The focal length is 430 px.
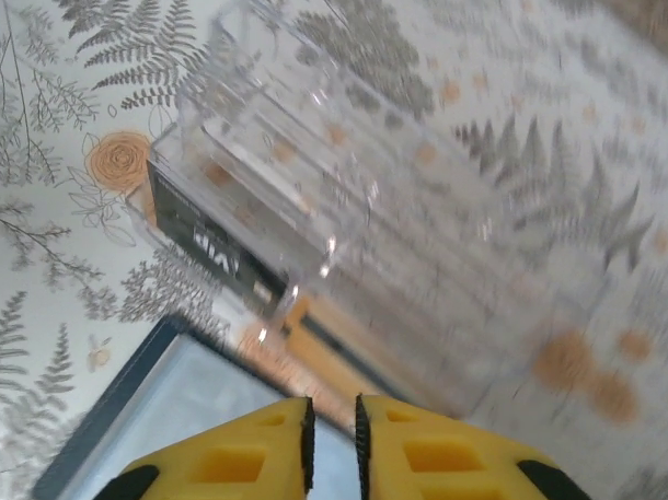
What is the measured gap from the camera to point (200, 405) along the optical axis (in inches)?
8.39

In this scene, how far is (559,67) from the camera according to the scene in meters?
0.336

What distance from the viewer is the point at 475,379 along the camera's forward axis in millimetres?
251

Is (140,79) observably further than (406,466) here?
Yes

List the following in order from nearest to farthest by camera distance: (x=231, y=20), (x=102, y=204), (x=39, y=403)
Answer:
(x=39, y=403), (x=102, y=204), (x=231, y=20)

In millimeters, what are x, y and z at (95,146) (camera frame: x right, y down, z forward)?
(-145, -63, 257)

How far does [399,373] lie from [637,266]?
21.1 centimetres

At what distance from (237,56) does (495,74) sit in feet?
0.628

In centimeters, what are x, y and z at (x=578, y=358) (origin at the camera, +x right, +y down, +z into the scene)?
(15.3, 6.8, 26.5)

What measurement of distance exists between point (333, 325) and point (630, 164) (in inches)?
10.73

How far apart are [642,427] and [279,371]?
0.730 ft

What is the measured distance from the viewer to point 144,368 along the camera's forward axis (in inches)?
8.59

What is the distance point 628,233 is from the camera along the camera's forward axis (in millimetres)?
299

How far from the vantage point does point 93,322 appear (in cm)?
22.7

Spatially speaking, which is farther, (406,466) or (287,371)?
(287,371)

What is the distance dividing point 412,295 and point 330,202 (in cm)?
7.7

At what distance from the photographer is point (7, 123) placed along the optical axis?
0.253 meters

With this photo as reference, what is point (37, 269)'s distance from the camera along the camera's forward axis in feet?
0.758

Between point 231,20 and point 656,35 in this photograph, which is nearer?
point 231,20

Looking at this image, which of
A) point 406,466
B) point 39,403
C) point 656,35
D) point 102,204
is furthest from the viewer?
point 656,35

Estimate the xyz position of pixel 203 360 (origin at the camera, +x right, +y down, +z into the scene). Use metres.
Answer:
(-0.067, 0.057, 0.219)

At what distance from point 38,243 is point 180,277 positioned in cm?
8.0

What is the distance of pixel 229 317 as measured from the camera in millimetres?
239
